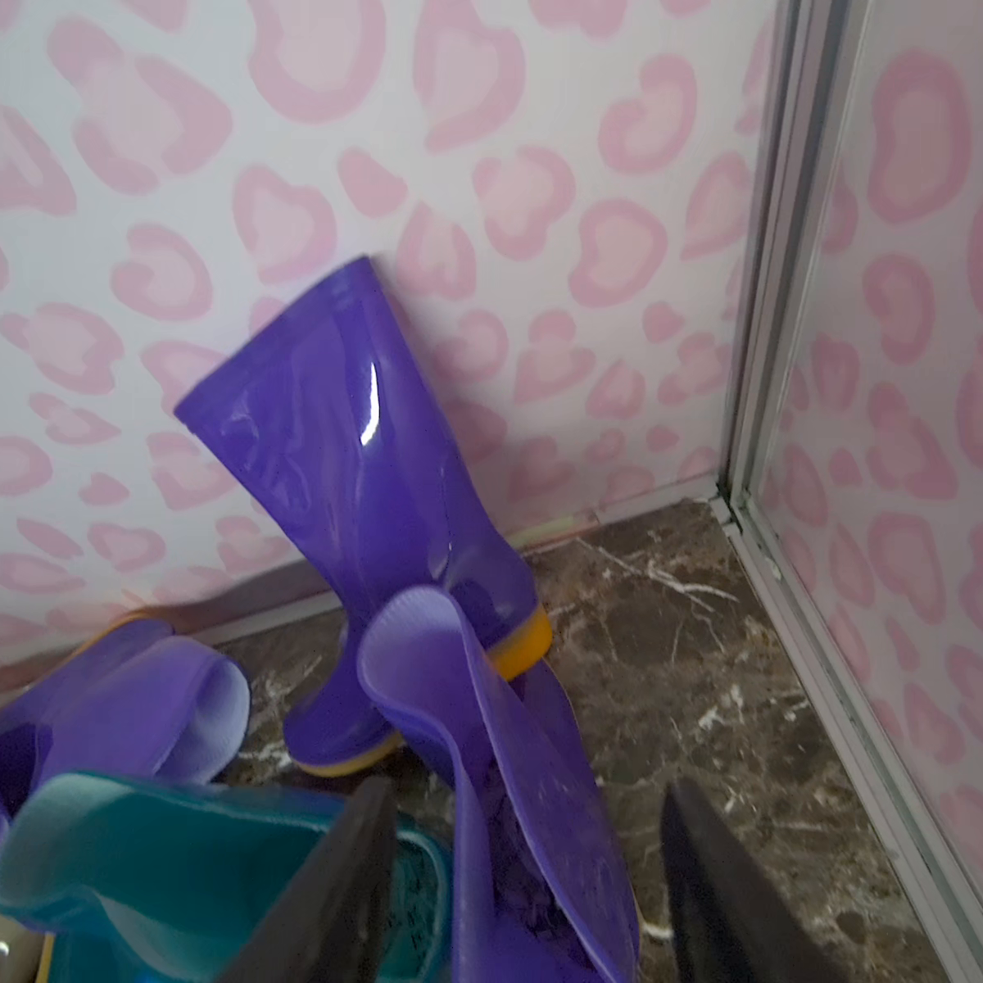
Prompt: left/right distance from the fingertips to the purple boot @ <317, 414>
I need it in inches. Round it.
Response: left 5

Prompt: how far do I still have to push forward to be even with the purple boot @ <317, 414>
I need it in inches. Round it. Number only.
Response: 11

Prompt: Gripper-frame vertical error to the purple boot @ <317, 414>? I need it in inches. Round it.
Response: down 1

